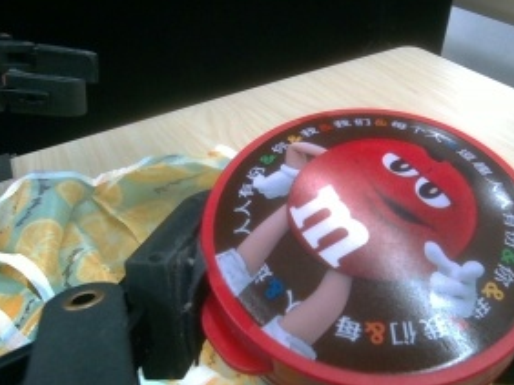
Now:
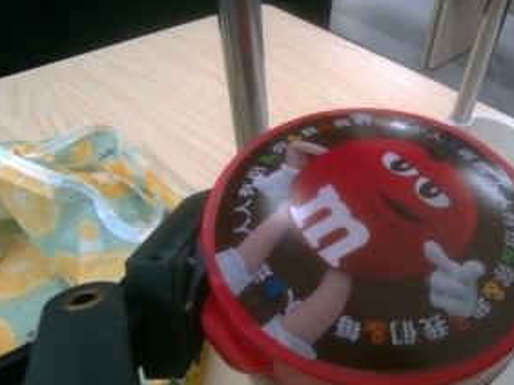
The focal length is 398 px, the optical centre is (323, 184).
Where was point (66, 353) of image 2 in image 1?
on the gripper
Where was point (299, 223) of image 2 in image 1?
moved
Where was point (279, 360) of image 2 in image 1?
on the gripper
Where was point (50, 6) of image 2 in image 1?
[194, 43]
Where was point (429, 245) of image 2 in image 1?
moved
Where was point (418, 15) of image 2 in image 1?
out of view
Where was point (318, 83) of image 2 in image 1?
[489, 124]
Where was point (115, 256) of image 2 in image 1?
hidden
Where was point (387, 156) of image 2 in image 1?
moved
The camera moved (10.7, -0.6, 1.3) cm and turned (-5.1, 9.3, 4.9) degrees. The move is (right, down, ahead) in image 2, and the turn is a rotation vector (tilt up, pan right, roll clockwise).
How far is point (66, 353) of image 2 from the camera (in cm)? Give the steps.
In image 1: it moves with the camera, so can't triangulate
Depth by eye ≈ 5.2 cm
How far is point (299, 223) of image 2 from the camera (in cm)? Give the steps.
In image 1: it moved, so can't triangulate
Depth by eye ≈ 7.6 cm
